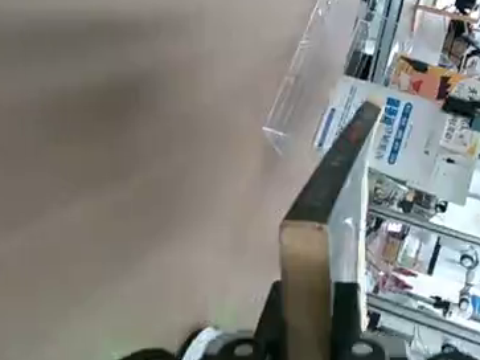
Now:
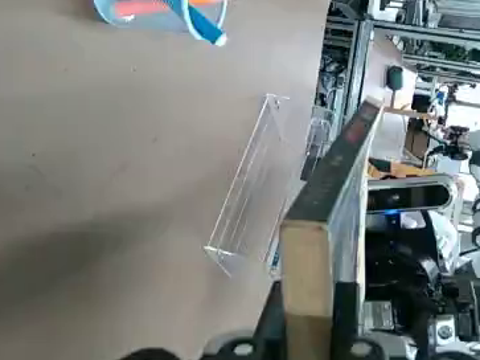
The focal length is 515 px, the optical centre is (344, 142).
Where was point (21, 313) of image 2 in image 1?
[140, 164]
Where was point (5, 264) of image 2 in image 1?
[130, 127]
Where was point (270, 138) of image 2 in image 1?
[319, 34]
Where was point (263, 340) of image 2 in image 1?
on the gripper
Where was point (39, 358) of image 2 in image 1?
[149, 198]
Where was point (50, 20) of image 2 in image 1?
out of view
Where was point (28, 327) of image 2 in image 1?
[143, 175]
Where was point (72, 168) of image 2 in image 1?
[172, 57]
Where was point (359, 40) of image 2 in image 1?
out of view
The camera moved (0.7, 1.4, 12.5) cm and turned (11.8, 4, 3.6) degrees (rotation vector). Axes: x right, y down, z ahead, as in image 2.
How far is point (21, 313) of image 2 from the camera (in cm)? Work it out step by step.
In image 1: (140, 164)
Lens distortion: small
Without the rotation = (140, 164) rotated by (-11.8, -4, -3.6) degrees = (95, 290)
Shift in x = 95 − 21 = 74 px
Pixels from centre = 95 − 344 = -249 px
Depth = (focal length × move right − pixels from centre × move ahead) / shift = (515 × 0.7 − (-249) × 12.5) / 74 = (360.5 − (-3112.5)) / 74 = 3473 / 74 = 46.9 cm
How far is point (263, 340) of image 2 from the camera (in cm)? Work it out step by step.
In image 1: it moves with the camera, so can't triangulate
Estimated depth ≈ 11.4 cm
